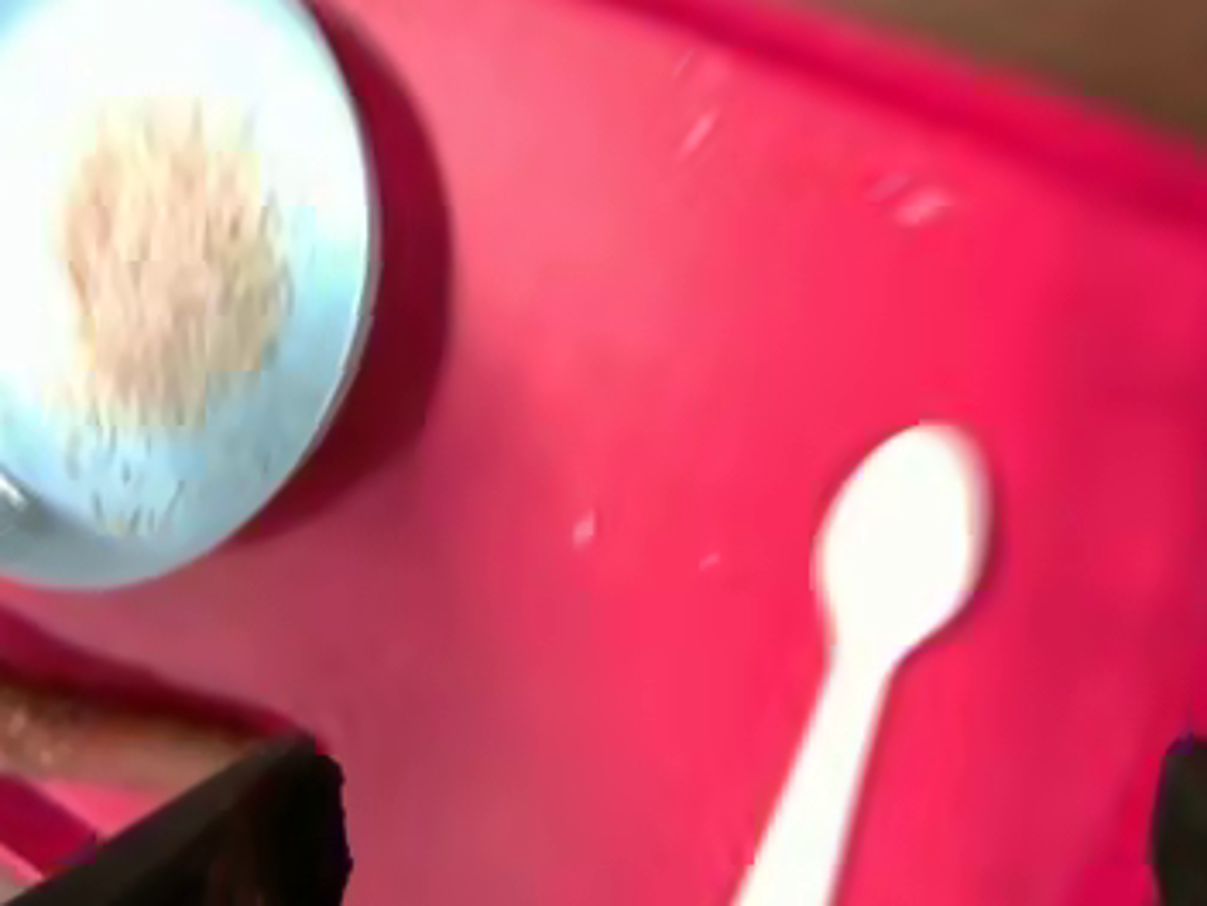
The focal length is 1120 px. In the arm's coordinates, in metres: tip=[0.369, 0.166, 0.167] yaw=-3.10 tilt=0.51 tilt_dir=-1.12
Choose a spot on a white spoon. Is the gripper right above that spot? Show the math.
White spoon: pixel (903, 537)
Spot straight below the gripper: (904, 558)
Offset right in the picture ≈ 0.000 m
Offset up in the picture ≈ 0.005 m
Picture right, in the arm's axes = (cos(yaw), sin(yaw)) = (cos(-3.10), sin(-3.10)) = (-0.999, -0.042)
Picture up, in the arm's axes = (-sin(yaw), cos(yaw)) = (0.042, -0.999)
Move = offset right × picture right + offset up × picture up = 0.000 × (-0.999, -0.042) + 0.005 × (0.042, -0.999) = (0.000, -0.005) m
New position = tip + move = (0.369, 0.166) + (0.000, -0.005) = (0.369, 0.161) m
Distance to move = √(0.000² + (-0.005)²) = 0.005 m
Lined up (within 0.02 m)? 0.005 < 0.02, so yes
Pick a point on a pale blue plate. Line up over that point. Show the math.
Pale blue plate: pixel (111, 5)
Spot straight below the gripper: (904, 558)
Offset right in the picture ≈ -0.224 m
Offset up in the picture ≈ 0.149 m
Picture right, in the arm's axes = (cos(yaw), sin(yaw)) = (cos(-3.10), sin(-3.10)) = (-0.999, -0.042)
Picture up, in the arm's axes = (-sin(yaw), cos(yaw)) = (0.042, -0.999)
Move = offset right × picture right + offset up × picture up = -0.224 × (-0.999, -0.042) + 0.149 × (0.042, -0.999) = (0.230, -0.139) m
New position = tip + move = (0.369, 0.166) + (0.230, -0.139) = (0.599, 0.027) m
Distance to move = √(0.230² + (-0.139)²) = 0.269 m
Lined up already (within 0.02 m)? 0.269 ≥ 0.02, so no
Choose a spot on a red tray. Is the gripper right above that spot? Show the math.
Red tray: pixel (766, 241)
Spot straight below the gripper: (904, 558)
Offset right in the picture ≈ -0.034 m
Offset up in the picture ≈ 0.075 m
Picture right, in the arm's axes = (cos(yaw), sin(yaw)) = (cos(-3.10), sin(-3.10)) = (-0.999, -0.042)
Picture up, in the arm's axes = (-sin(yaw), cos(yaw)) = (0.042, -0.999)
Move = offset right × picture right + offset up × picture up = -0.034 × (-0.999, -0.042) + 0.075 × (0.042, -0.999) = (0.037, -0.073) m
New position = tip + move = (0.369, 0.166) + (0.037, -0.073) = (0.406, 0.093) m
Distance to move = √(0.037² + (-0.073)²) = 0.082 m
Lined up (within 0.02 m)? 0.082 ≥ 0.02, so no
